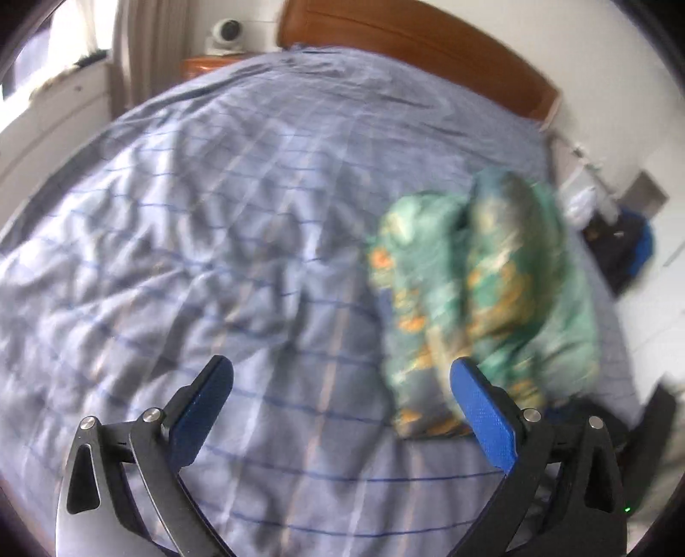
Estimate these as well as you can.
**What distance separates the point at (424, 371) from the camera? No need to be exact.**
It's roughly 20 centimetres from the lens.

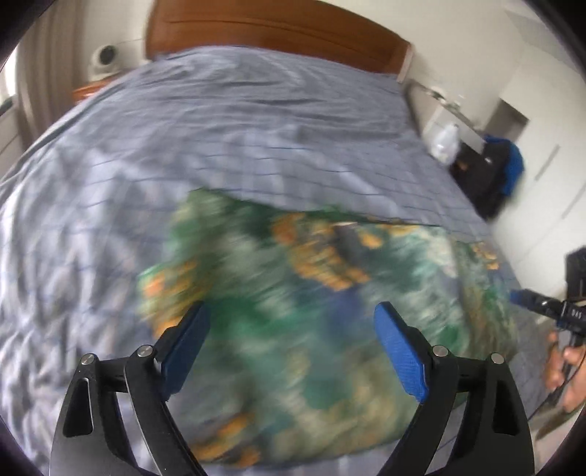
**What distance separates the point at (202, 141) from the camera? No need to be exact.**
It's roughly 39 centimetres from the lens.

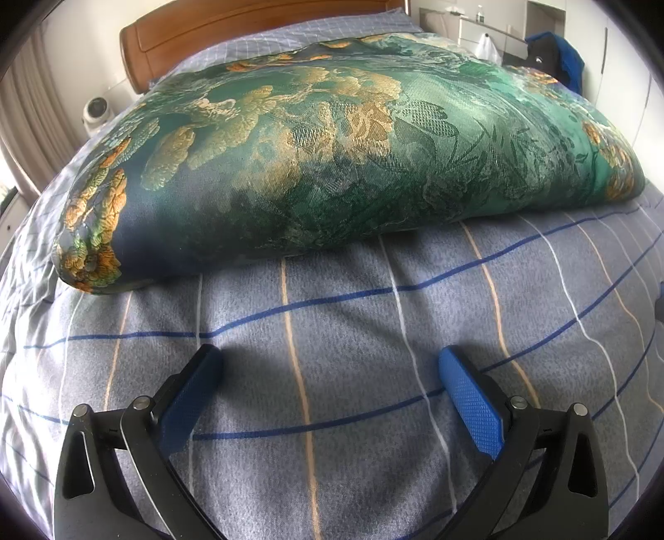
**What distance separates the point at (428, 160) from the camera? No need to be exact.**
It's roughly 9 centimetres from the lens.

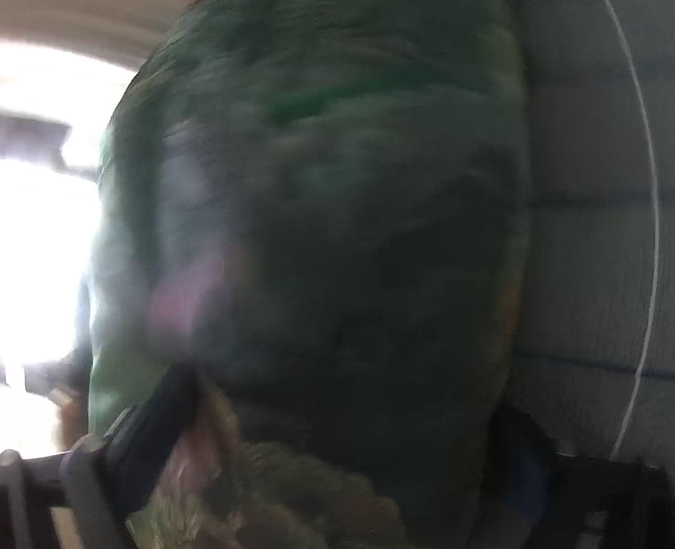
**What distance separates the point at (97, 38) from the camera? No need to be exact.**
It's roughly 117 centimetres from the lens.

